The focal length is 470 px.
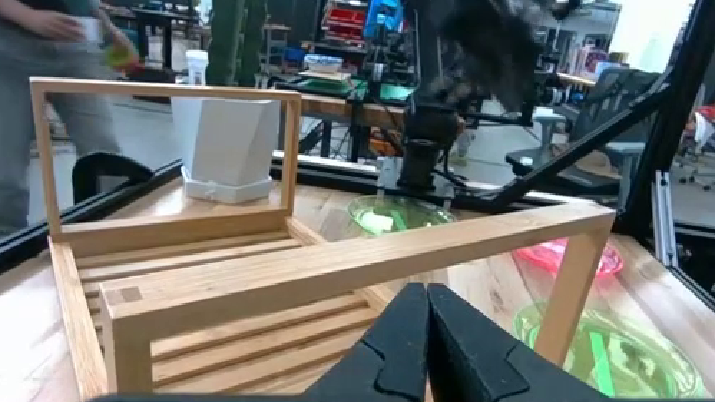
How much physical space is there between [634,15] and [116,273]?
5440 millimetres

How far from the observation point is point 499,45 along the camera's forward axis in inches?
19.19

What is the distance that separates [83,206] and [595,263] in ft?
1.766

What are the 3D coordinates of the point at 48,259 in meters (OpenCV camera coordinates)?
(-0.299, 0.058, 0.465)

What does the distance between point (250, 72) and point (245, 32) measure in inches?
2.04

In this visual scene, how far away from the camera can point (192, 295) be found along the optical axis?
13.1cm

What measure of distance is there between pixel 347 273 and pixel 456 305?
0.250 ft

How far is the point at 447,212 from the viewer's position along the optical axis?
0.720m

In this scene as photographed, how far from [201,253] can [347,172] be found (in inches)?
14.14

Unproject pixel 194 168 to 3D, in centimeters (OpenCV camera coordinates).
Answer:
(-22.1, -4.4, 65.0)

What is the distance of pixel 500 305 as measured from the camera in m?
0.480

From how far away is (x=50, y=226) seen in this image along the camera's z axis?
1.522ft

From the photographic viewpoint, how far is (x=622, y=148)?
28.96 inches

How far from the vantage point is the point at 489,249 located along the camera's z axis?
207 mm

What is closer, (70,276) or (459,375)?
(459,375)

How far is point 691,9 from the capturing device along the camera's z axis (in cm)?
64.1

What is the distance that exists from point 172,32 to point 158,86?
5548 mm

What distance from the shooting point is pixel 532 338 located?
42.7 centimetres

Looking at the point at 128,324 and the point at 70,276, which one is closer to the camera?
the point at 128,324

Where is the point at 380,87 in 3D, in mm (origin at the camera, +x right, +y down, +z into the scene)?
(105, -495, 2061)

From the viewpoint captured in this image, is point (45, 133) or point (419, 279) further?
point (419, 279)

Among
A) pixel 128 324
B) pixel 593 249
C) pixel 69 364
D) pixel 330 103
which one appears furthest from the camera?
pixel 330 103

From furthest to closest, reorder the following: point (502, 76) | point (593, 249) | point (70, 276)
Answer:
point (502, 76) → point (70, 276) → point (593, 249)
